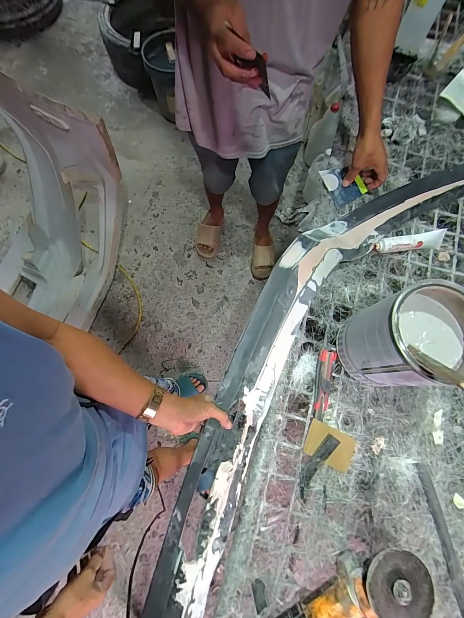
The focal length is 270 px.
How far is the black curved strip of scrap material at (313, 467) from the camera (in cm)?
53.2
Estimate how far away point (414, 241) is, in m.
0.654
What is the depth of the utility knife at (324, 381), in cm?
57.6
